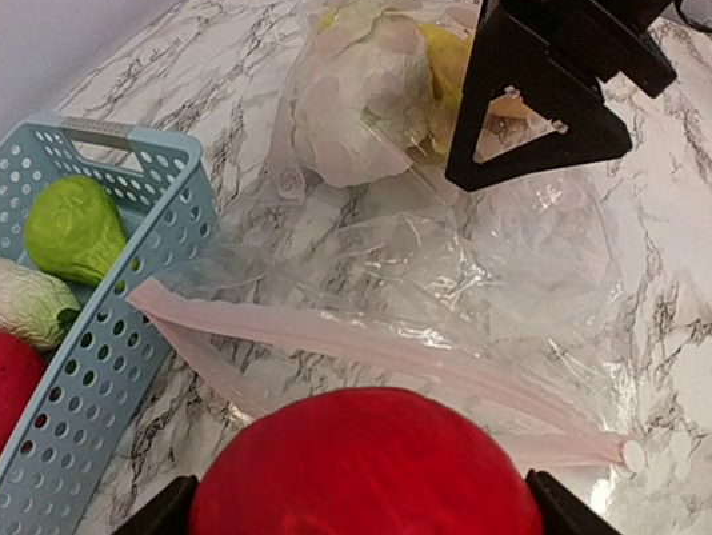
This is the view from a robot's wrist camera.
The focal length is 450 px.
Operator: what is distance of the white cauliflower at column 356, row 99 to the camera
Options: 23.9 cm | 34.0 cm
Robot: 23.9 cm
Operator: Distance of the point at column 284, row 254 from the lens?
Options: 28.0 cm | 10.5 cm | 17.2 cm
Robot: 28.0 cm
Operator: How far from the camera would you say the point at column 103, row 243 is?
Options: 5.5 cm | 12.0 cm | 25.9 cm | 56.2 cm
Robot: 25.9 cm
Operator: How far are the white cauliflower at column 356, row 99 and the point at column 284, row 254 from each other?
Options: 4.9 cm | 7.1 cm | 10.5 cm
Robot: 10.5 cm
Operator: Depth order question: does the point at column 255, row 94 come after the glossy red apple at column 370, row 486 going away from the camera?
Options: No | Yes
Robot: Yes
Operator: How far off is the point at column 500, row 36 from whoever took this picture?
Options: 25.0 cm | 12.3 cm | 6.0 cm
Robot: 12.3 cm
